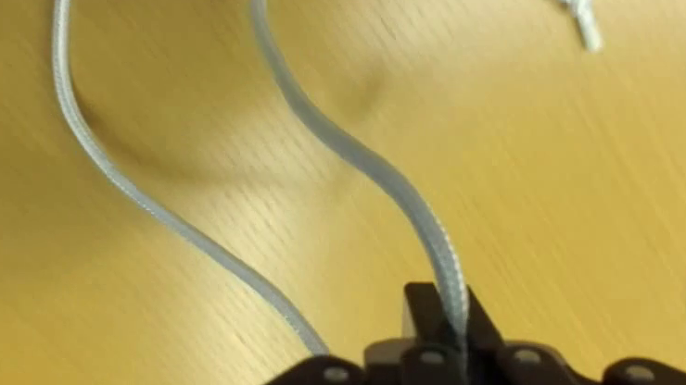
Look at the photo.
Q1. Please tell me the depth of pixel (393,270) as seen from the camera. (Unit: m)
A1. It's 0.325 m away.

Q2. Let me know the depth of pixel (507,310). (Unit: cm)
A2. I'd estimate 33.8 cm.

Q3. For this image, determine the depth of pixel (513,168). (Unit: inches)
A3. Looks like 12.3 in.

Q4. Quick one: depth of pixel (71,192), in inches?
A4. Maybe 11.7 in.

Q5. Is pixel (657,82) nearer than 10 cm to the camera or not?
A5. no

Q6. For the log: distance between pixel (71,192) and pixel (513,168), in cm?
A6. approx 19.8 cm

